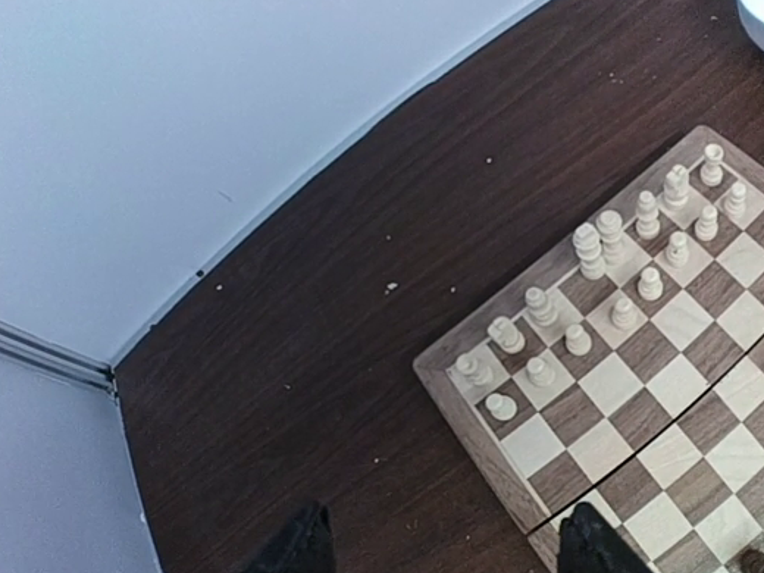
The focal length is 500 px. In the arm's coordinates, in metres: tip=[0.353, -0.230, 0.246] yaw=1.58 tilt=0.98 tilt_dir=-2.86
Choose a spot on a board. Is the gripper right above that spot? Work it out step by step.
Board: at (686, 422)
Spot straight below the gripper: (580, 516)
Error right in the image ≈ 0.071 m
Error up in the image ≈ 0.048 m
Image right, in the arm's axes = (cos(yaw), sin(yaw)) = (cos(1.58), sin(1.58)) = (-0.009, 1.000)
Image up, in the arm's axes = (-sin(yaw), cos(yaw)) = (-1.000, -0.009)
Move = error right · image right + error up · image up = 0.071 · (-0.009, 1.000) + 0.048 · (-1.000, -0.009) = (-0.049, 0.071) m
New position = tip + move = (0.353, -0.230) + (-0.049, 0.071) = (0.304, -0.159) m
Distance to move = √((-0.049)² + 0.071²) = 0.086 m
Lined up (within 0.02 m)? 0.086 ≥ 0.02, so no
